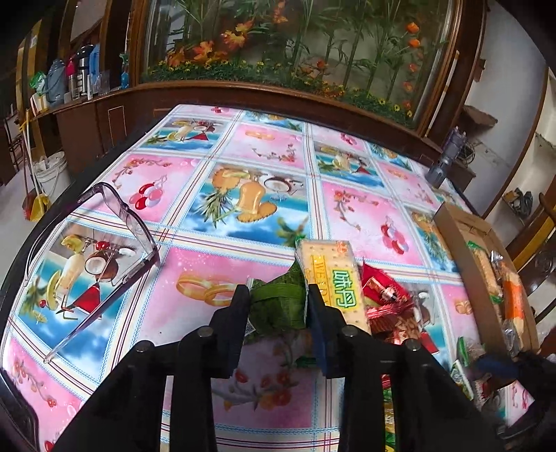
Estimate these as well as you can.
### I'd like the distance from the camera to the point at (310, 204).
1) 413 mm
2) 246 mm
2)

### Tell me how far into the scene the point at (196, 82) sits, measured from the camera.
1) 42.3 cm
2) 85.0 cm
2)

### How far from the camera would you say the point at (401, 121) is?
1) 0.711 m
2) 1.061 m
2)

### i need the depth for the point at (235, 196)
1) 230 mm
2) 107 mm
1)

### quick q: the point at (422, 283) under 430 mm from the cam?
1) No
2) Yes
2)

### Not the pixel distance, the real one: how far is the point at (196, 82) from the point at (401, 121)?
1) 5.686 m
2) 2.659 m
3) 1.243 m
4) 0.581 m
3)

